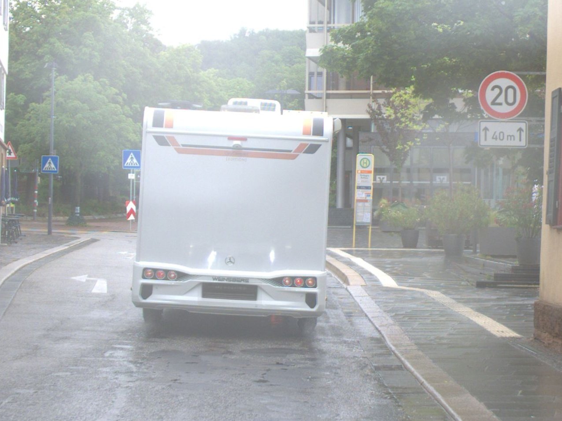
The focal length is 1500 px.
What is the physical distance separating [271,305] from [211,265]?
0.82 m

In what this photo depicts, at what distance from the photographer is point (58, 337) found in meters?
16.9

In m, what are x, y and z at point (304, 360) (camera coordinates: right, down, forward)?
(0.24, 1.53, 15.46)

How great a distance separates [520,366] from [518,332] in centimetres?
436

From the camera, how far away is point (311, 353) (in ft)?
55.3

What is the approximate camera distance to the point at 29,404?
11.3m

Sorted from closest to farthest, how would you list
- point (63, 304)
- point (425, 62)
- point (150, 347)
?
point (150, 347) < point (63, 304) < point (425, 62)

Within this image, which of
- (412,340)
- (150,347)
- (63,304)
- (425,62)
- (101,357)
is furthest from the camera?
(425,62)

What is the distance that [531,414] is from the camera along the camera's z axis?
11238mm

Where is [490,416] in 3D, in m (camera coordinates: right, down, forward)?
(1.55, 1.51, 11.10)

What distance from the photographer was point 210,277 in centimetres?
1699

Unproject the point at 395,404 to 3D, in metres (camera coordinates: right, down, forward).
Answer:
(0.89, 1.51, 11.74)

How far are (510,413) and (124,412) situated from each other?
288 cm

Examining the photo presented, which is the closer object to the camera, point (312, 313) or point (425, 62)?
point (312, 313)

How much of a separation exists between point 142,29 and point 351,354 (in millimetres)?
62277

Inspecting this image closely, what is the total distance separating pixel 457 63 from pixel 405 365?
1295 centimetres

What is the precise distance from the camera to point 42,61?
7438 centimetres

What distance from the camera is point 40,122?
2512 inches

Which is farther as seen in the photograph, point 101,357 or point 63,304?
point 63,304

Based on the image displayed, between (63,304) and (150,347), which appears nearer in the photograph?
(150,347)

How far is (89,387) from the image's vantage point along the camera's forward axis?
12455 mm

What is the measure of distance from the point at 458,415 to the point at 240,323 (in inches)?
237

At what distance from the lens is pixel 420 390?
42.7ft
